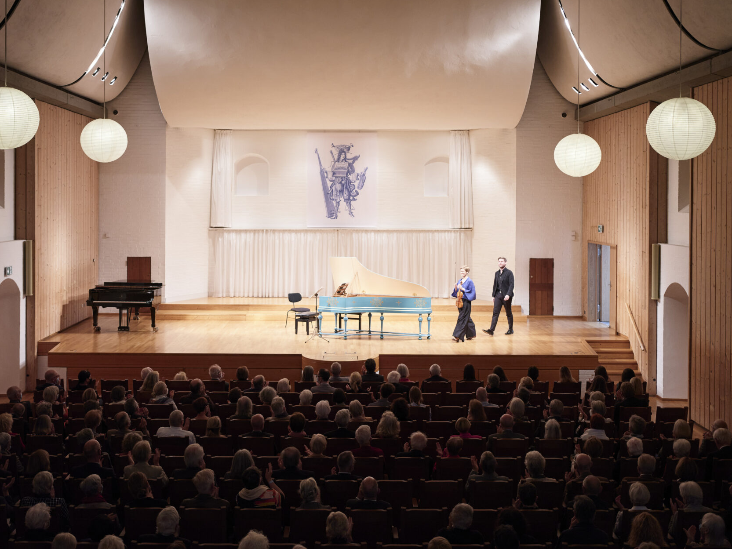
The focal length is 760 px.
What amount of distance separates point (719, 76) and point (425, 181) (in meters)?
8.47

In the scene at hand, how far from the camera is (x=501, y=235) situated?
55.8 ft

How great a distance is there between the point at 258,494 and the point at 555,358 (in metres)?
7.96

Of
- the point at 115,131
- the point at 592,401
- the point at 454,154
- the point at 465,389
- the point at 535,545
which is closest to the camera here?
the point at 535,545

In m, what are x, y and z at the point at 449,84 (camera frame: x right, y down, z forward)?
(1.63, -3.70, 14.90)

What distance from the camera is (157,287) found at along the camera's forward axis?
45.2 feet

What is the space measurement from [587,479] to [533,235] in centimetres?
1201

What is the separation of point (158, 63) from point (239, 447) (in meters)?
9.80

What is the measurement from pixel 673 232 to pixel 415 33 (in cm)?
570

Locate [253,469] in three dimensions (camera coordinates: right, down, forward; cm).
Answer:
(-75, 130, 507)

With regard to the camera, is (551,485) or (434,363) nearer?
(551,485)

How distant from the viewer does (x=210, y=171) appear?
1764 cm

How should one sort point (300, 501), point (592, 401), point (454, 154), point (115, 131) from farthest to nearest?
point (454, 154) > point (115, 131) > point (592, 401) > point (300, 501)

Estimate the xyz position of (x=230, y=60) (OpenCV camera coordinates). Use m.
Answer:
(-2.53, -3.99, 14.12)

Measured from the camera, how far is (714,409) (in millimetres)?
10554

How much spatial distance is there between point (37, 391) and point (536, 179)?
11.4 metres

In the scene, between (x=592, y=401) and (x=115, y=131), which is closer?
(x=592, y=401)

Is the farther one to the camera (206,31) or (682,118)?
(206,31)

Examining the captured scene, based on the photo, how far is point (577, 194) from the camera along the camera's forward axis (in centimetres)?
1658

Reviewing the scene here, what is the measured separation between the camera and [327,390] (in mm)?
8342

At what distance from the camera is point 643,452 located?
639 centimetres

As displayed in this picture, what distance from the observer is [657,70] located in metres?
11.9

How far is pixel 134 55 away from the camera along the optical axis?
1555 cm
